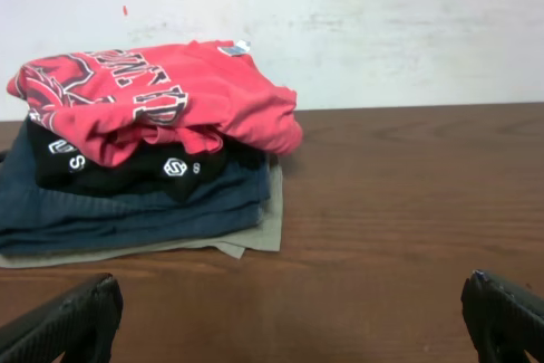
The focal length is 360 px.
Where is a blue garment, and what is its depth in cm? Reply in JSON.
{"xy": [29, 219], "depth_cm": 28.3}
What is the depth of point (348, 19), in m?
0.549
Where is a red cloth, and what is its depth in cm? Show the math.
Pixel: (171, 93)
Edges: (30, 112), (294, 93)
Span in pixels = √((294 − 30)² + (112 − 93)²) = 265 px
Physical span ≈ 24.6 cm
Depth = focal length × physical span / span in pixels = 360 × 24.6 / 265 = 33.4 cm
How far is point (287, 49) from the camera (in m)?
0.566
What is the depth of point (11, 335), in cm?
6.1
